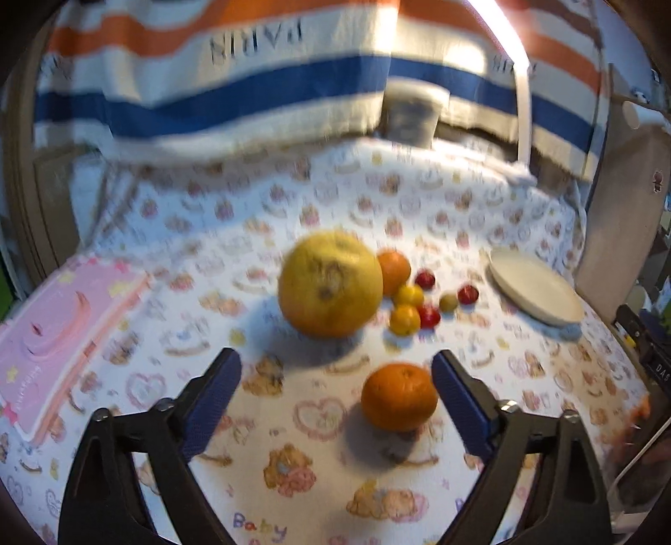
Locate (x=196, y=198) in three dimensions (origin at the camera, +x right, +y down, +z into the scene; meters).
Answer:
(-0.210, -0.126, 0.339)

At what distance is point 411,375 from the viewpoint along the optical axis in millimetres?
143

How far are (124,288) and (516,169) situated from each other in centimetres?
62.3

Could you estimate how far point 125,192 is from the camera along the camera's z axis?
0.30 metres

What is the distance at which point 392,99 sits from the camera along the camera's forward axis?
309 millimetres

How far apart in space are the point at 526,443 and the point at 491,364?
18.8 centimetres

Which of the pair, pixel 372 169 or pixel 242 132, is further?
pixel 372 169

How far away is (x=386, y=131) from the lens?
1.144ft

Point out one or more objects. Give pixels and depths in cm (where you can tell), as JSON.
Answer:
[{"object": "big yellow pomelo", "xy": [331, 285], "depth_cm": 17.5}, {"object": "pink box", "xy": [55, 335]}, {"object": "orange", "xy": [399, 396], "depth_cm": 13.1}, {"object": "cream plate", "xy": [535, 291], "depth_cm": 32.1}]

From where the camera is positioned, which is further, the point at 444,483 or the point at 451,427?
the point at 451,427

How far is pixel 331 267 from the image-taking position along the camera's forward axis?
17.7 centimetres

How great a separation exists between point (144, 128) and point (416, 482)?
0.44 metres

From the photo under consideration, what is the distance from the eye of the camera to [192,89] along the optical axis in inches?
8.45

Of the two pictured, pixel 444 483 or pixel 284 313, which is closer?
pixel 444 483

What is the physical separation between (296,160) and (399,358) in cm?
28.8

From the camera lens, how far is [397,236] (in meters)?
0.39

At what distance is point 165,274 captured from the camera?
262 mm

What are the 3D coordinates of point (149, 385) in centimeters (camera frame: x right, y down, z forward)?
(-13.6, 7.8, 14.2)
